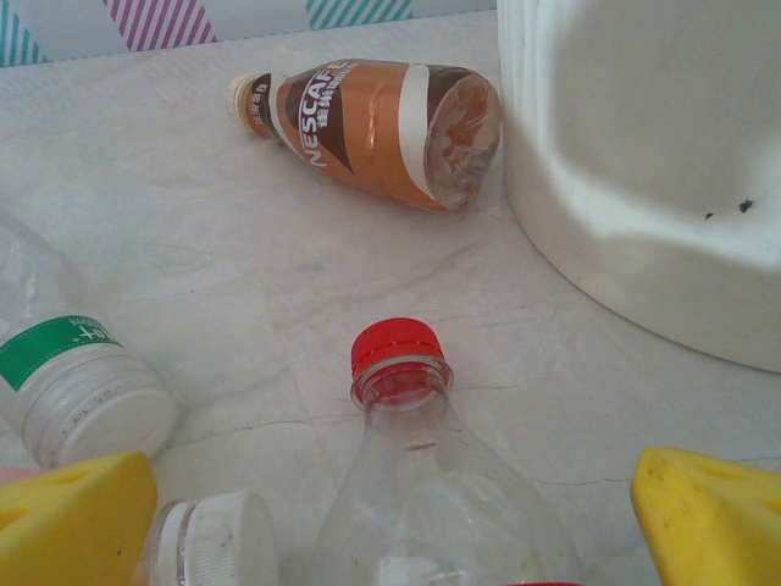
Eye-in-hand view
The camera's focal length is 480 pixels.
To put a marker next to the green-labelled bottle at pixel (73,392) on the side nearest the white cap at pixel (220,538), should it go on the right or left of the green-labelled bottle at pixel (73,392) in the photo?
A) left
B) right
B) right
Suppose a haze effect is added that grows stronger toward the top of the picture; which of the white cap at pixel (220,538) or the green-labelled bottle at pixel (73,392) looks hazier?
A) the white cap
B) the green-labelled bottle
B) the green-labelled bottle
When the green-labelled bottle at pixel (73,392) is pulled away from the white cap at pixel (220,538), which side of the green-labelled bottle at pixel (73,392) goes first, left or right?
A) left
B) right
A) left
